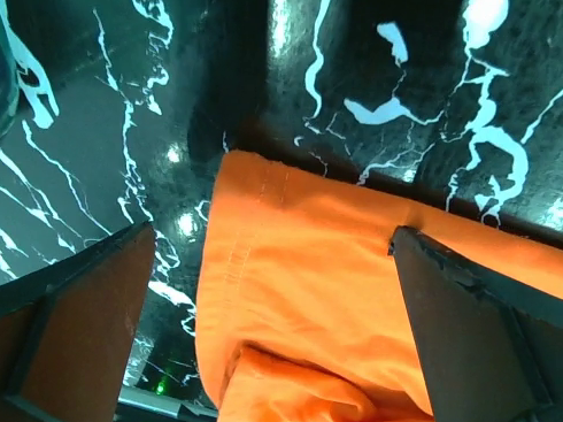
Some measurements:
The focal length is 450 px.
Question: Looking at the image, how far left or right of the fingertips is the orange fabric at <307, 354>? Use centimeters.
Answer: 1.6 to the right

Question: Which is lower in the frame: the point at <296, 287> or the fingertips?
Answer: the point at <296, 287>

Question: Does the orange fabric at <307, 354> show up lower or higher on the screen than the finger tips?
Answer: lower

